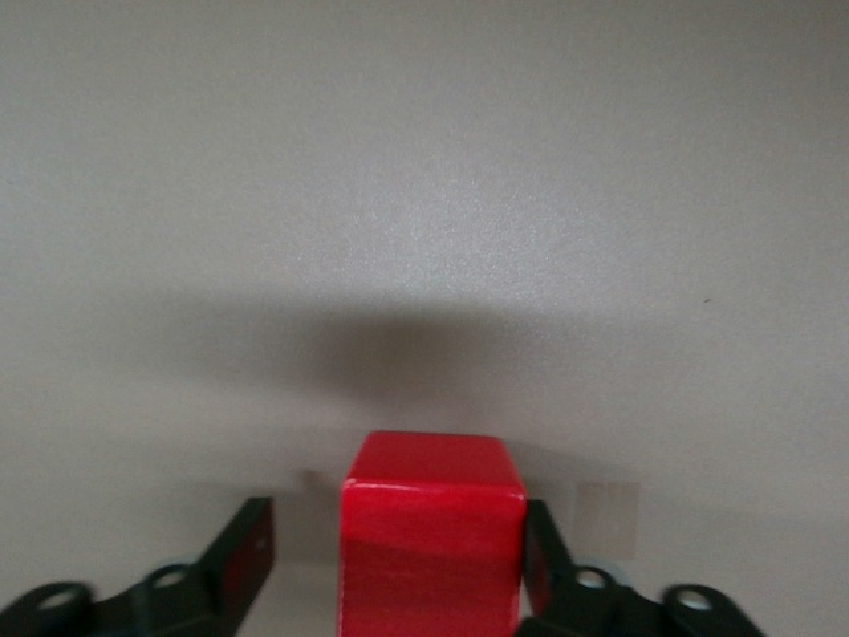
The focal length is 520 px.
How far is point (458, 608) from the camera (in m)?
0.142
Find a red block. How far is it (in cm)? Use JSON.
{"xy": [431, 500], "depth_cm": 13.9}
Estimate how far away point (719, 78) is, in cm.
17.2
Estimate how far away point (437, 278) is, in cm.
17.7
